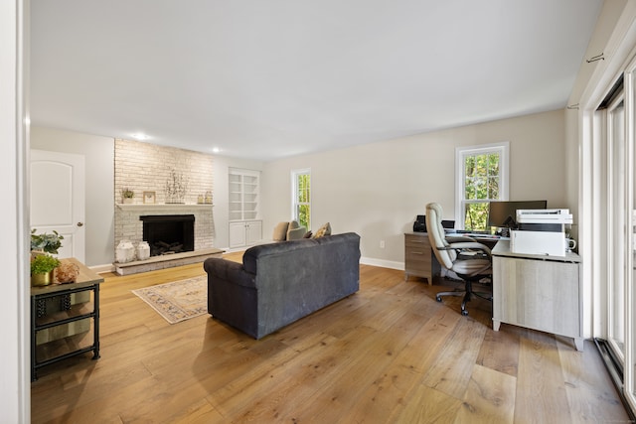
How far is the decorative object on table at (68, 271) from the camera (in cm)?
201.2
